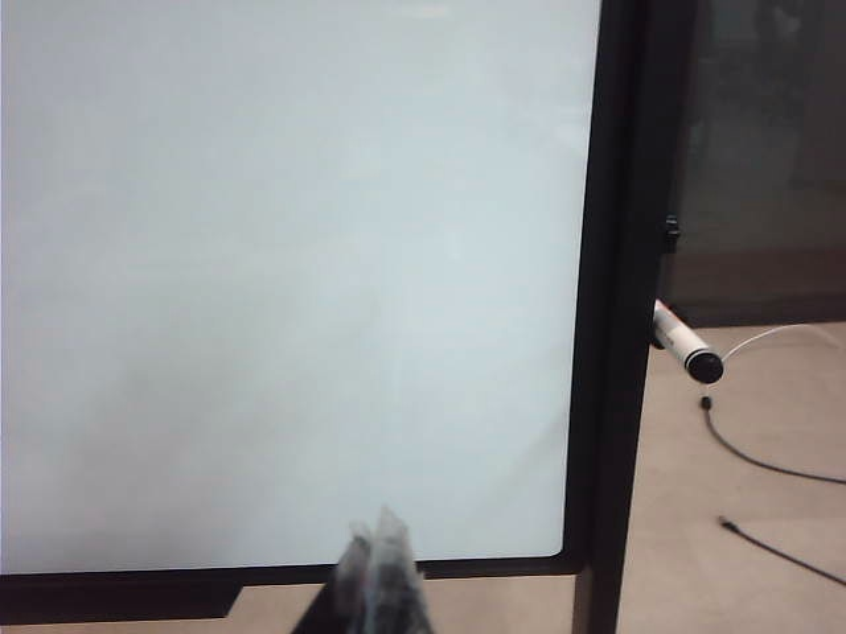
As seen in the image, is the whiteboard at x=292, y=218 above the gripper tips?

yes

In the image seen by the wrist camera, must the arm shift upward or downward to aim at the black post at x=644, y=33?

up

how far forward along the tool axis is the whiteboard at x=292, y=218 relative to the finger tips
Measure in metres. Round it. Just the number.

0.22

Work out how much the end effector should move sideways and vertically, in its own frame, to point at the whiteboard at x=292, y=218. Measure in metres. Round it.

left: 0.06, then down: 0.03

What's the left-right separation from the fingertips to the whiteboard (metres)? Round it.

left: 0.06

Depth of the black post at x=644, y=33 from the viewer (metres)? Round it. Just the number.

0.25

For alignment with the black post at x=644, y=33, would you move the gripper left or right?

right

